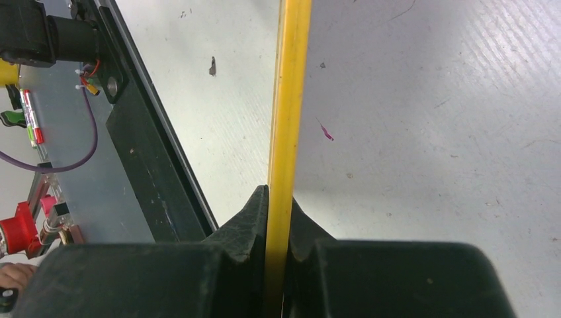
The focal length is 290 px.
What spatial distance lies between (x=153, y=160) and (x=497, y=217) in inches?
16.01

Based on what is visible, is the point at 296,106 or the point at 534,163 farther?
the point at 534,163

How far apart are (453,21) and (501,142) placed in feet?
0.265

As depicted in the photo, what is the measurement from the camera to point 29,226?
34.50 inches

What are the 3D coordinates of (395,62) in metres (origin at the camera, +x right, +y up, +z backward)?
(0.083, 0.068, -0.203)

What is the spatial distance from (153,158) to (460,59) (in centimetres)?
39.2

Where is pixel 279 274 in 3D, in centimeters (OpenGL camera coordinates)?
(0.0, -3.3, -8.1)

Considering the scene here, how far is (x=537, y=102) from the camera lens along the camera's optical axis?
16.1cm

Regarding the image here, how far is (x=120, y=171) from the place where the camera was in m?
0.504

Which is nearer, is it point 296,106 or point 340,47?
point 296,106

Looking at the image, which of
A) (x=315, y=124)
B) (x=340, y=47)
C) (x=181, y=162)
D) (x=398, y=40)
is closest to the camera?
(x=398, y=40)

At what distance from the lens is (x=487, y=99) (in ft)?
0.573

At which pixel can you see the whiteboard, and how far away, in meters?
(397, 132), 0.211 meters

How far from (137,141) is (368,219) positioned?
367 mm

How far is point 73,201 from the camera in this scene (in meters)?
0.701

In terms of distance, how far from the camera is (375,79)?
0.214 m

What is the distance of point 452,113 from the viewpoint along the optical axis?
188 mm

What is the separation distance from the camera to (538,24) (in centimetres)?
15.6
